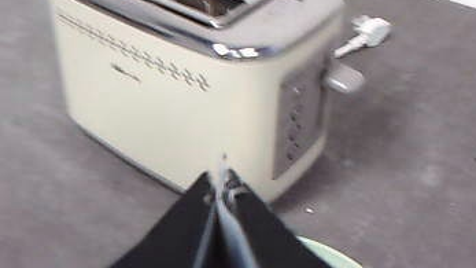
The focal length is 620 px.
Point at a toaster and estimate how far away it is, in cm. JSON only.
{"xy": [188, 73], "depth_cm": 45.1}
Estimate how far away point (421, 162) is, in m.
0.586
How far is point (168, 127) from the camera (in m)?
0.498
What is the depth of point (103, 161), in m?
0.588
